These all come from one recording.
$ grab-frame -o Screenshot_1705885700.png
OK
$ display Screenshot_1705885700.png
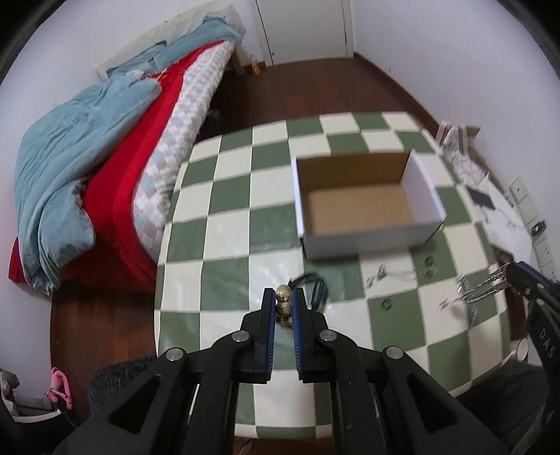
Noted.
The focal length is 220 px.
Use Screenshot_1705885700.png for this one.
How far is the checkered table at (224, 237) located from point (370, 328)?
24.6 centimeters
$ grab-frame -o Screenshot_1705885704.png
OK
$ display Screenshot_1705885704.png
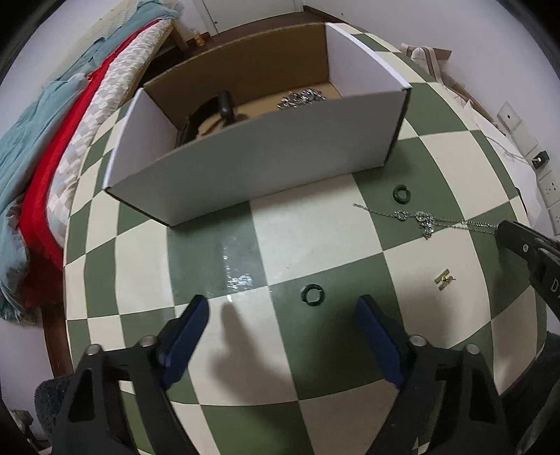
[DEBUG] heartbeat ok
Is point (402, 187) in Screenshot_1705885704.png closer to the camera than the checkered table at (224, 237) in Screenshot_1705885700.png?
Yes
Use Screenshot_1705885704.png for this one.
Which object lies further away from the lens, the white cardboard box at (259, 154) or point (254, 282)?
Point (254, 282)
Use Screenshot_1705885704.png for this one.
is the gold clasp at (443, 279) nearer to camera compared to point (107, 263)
Yes
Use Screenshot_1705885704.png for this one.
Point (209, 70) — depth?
13.9 centimeters
